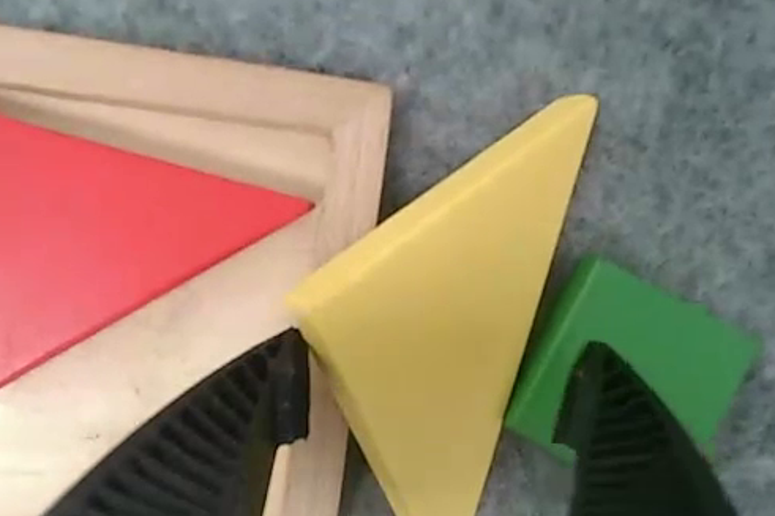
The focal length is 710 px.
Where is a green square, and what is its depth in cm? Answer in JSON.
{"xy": [693, 358], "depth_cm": 13.2}
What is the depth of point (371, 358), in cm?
12.0
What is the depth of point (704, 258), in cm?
14.2
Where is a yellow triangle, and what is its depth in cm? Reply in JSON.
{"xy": [417, 319], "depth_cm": 12.2}
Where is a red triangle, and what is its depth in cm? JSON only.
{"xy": [21, 234], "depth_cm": 12.4}
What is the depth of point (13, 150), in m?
0.123
